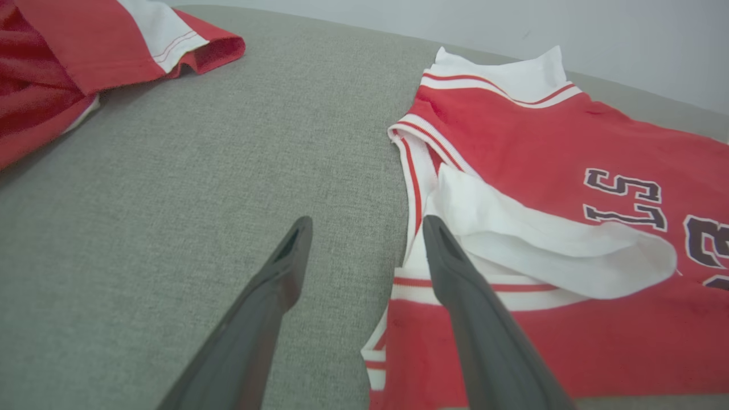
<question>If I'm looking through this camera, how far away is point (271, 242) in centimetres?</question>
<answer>15.4 cm</answer>
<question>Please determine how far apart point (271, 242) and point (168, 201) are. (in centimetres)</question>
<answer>6.8 cm</answer>
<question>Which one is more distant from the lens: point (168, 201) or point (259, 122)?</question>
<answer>point (259, 122)</answer>
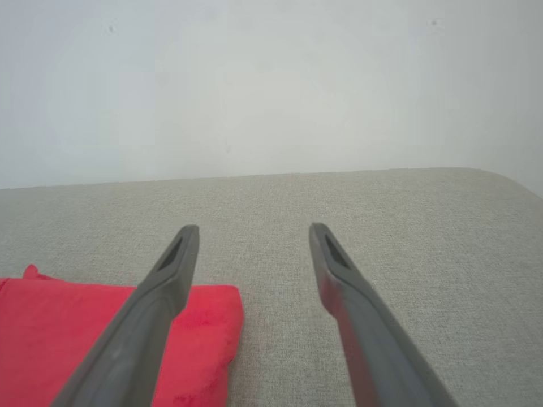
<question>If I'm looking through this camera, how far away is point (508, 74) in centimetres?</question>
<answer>49.6 cm</answer>
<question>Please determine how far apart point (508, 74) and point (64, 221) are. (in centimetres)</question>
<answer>74.4 cm</answer>
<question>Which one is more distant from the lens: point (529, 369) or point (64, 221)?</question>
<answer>point (64, 221)</answer>
